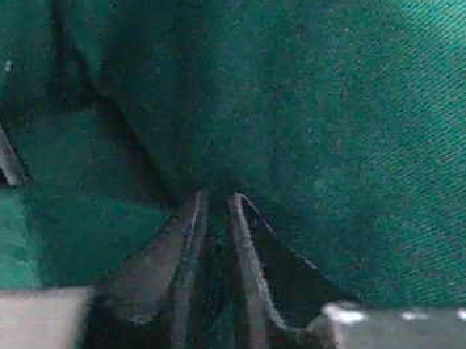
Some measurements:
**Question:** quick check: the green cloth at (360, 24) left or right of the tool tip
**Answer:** Should be right.

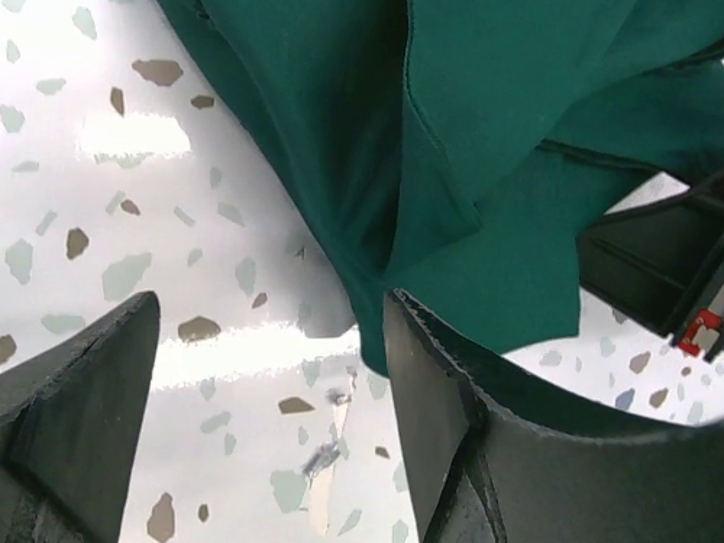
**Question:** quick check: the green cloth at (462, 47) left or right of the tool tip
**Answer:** Should be right.

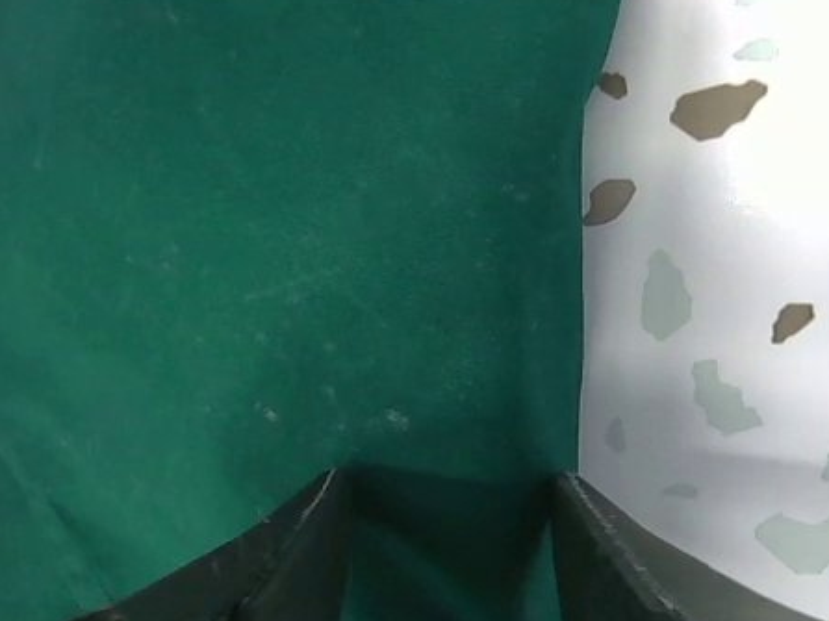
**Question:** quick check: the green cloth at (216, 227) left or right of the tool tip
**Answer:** Should be left.

